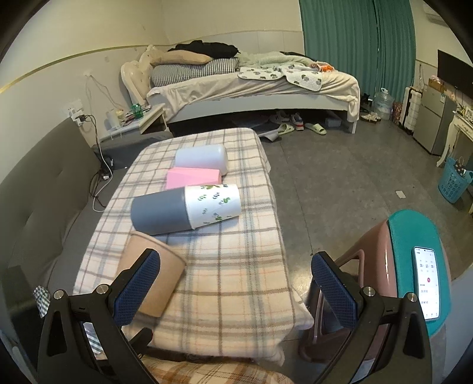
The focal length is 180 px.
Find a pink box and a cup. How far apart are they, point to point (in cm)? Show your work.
Pink box: pixel (193, 177), depth ≈ 31.7 cm
Cup: pixel (168, 270), depth ≈ 20.4 cm
Difference across the image ≈ 12.7 cm
Depth difference = 31.7 − 20.4 = 11.3 cm
Straight-line distance = √(difference across the image² + depth difference²) = √(12.7² + 11.3²) = 17.0 cm
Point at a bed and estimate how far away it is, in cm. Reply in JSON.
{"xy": [251, 85], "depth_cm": 129.2}
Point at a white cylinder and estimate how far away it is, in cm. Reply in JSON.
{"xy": [203, 158], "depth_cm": 35.3}
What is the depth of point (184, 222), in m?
0.27
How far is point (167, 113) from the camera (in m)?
1.42
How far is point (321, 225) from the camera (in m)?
0.86
